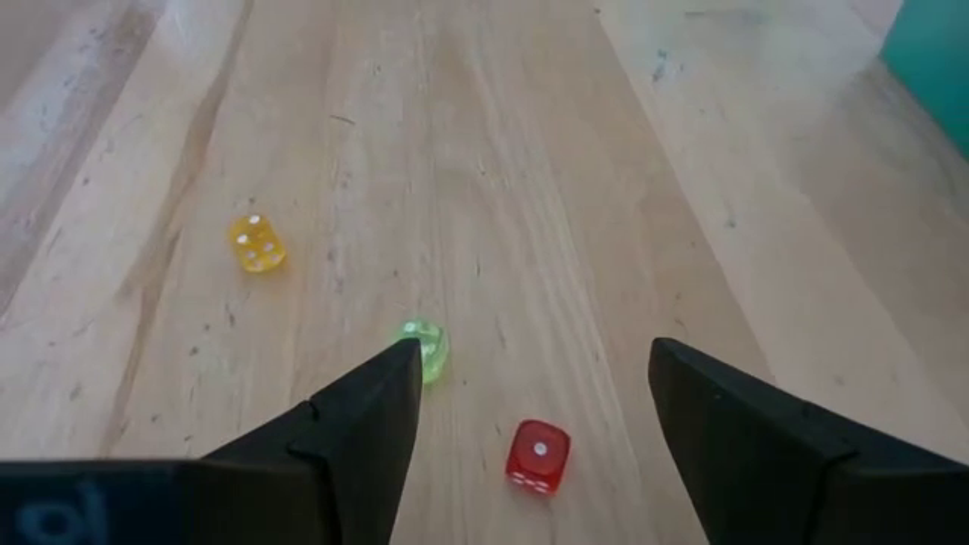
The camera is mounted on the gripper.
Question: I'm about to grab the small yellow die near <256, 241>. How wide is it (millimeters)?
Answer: about 14 mm

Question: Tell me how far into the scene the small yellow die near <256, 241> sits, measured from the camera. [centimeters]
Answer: about 15.6 cm

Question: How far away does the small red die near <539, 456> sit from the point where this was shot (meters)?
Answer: about 0.119 m

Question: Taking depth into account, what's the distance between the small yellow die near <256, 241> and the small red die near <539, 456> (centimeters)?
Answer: about 10.8 cm

